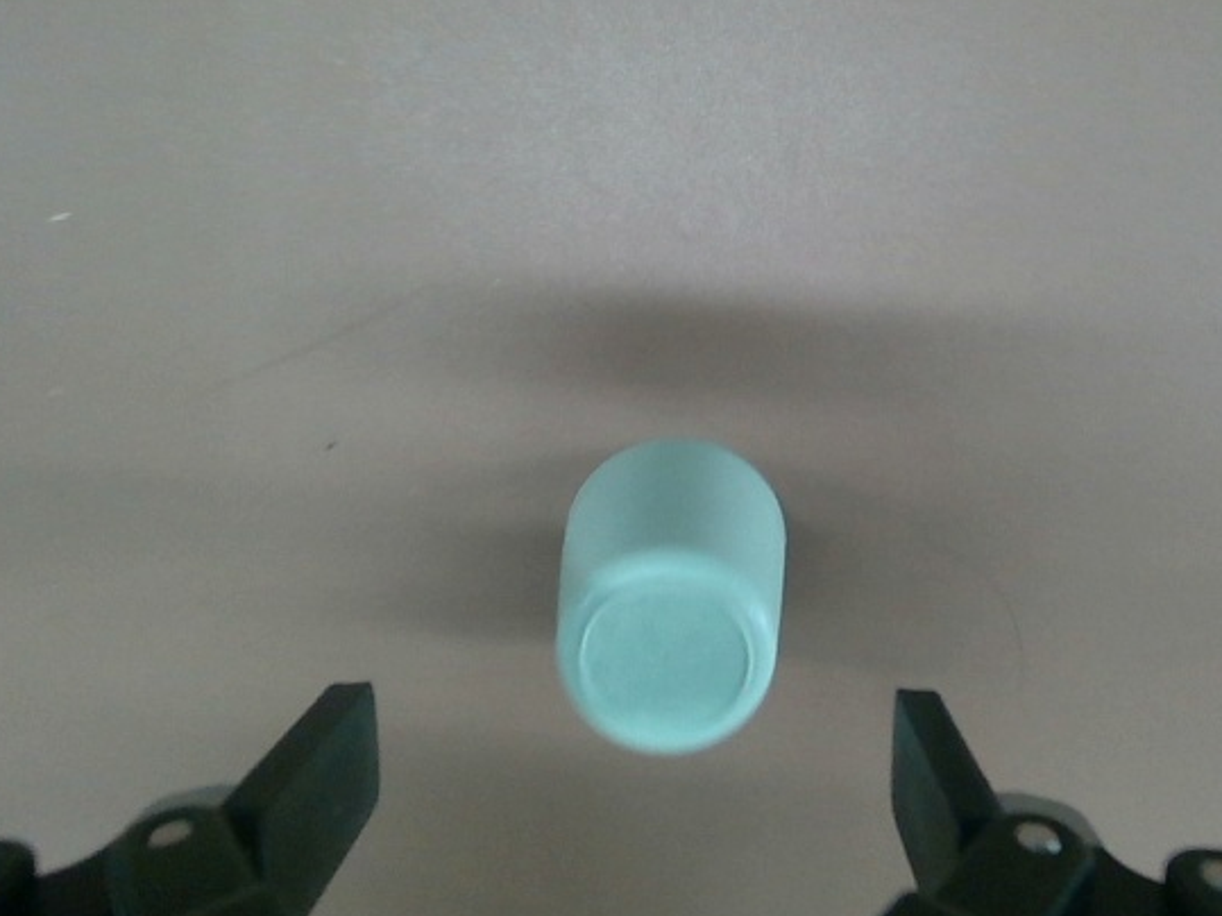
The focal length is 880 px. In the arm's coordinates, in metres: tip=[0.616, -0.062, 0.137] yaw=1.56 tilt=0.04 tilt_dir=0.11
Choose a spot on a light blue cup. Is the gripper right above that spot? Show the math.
Light blue cup: pixel (674, 558)
Where the gripper would land: (654, 605)
Offset right in the image ≈ 0.005 m
Offset up in the image ≈ 0.009 m
Image right, in the arm's axes = (cos(yaw), sin(yaw)) = (cos(1.56), sin(1.56)) = (0.011, 1.000)
Image up, in the arm's axes = (-sin(yaw), cos(yaw)) = (-1.000, 0.011)
Move = offset right × image right + offset up × image up = 0.005 × (0.011, 1.000) + 0.009 × (-1.000, 0.011) = (-0.009, 0.005) m
New position = tip + move = (0.616, -0.062) + (-0.009, 0.005) = (0.607, -0.057) m
Distance to move = √((-0.009)² + 0.005²) = 0.010 m
Lined up (within 0.02 m)? 0.010 < 0.02, so yes
